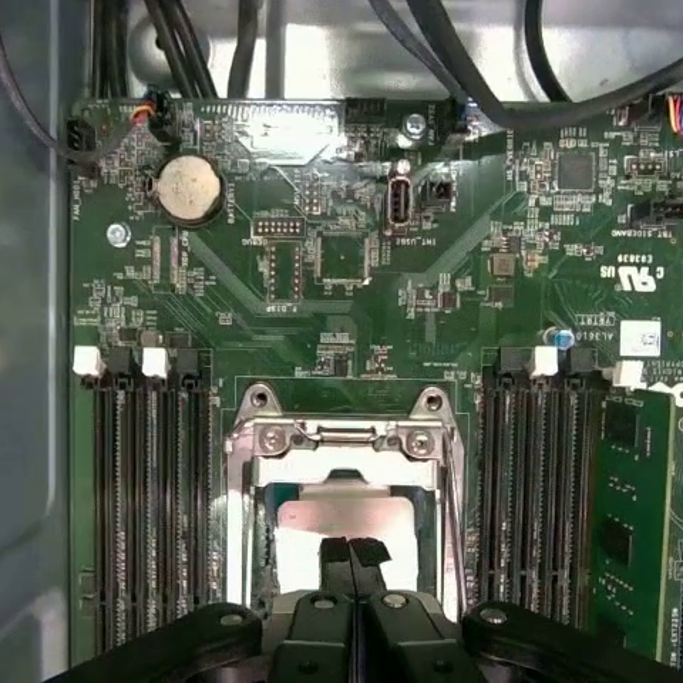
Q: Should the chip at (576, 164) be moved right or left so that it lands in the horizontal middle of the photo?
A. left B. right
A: A
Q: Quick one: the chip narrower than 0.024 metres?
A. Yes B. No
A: A
